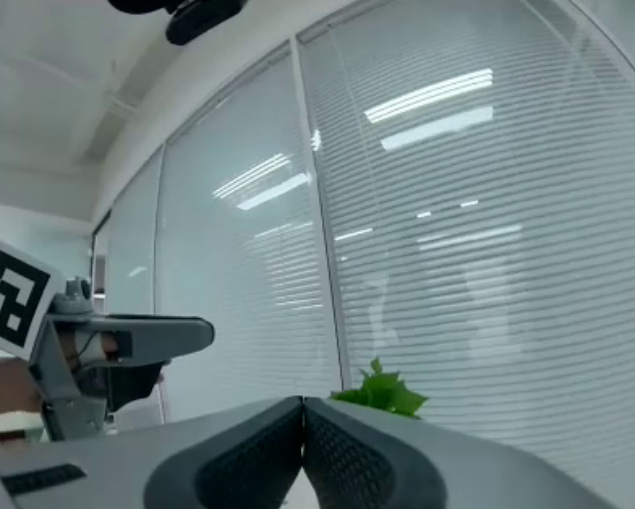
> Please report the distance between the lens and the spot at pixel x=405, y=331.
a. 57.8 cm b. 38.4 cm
a
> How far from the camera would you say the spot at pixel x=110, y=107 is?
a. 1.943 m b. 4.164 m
a
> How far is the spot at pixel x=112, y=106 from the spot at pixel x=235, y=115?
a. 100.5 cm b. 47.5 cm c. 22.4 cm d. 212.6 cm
d
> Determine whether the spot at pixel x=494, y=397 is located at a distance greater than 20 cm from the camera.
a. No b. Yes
b
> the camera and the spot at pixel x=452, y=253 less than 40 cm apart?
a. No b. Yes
a
